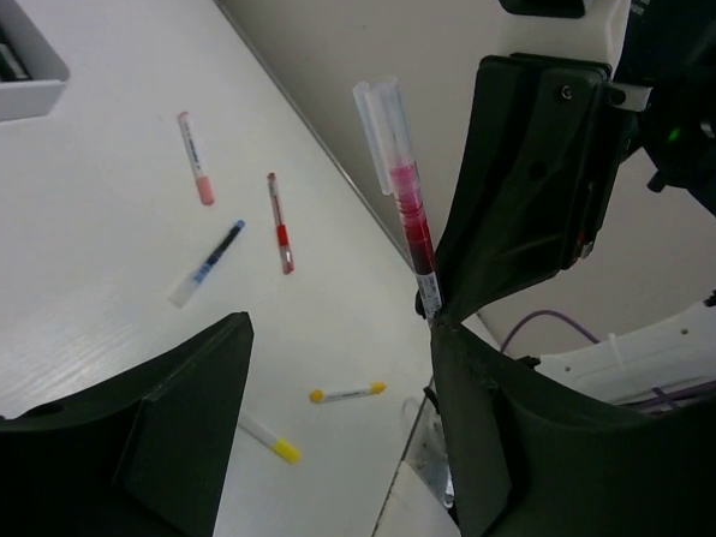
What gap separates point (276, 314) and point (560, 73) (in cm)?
39.0

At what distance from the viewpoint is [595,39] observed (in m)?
0.203

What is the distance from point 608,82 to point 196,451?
0.214m

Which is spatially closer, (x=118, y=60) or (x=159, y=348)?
(x=159, y=348)

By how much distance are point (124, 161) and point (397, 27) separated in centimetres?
48.9

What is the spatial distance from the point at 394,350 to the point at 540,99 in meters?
0.491

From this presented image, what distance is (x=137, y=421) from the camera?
0.251ft

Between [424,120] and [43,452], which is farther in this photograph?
[424,120]

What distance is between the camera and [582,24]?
8.01 inches

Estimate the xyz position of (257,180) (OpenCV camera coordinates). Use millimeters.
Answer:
(-129, -113, 605)

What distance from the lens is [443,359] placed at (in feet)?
0.423

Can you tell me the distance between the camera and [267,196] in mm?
605

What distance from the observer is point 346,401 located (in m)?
0.540

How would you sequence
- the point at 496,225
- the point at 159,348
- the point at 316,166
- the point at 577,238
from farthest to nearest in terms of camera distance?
the point at 316,166 > the point at 159,348 > the point at 577,238 > the point at 496,225

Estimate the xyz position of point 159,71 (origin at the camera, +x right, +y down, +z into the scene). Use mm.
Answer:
(-240, -237, 562)

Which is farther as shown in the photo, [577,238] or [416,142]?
[416,142]

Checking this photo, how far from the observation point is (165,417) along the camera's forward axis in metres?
0.087

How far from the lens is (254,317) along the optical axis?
495 millimetres

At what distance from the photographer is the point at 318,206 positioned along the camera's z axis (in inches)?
26.98

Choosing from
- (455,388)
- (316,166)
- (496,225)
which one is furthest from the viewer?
(316,166)

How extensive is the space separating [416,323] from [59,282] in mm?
497

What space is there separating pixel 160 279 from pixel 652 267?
72.2 cm

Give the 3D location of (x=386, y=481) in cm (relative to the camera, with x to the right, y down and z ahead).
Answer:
(3.2, 23.8, 52.6)
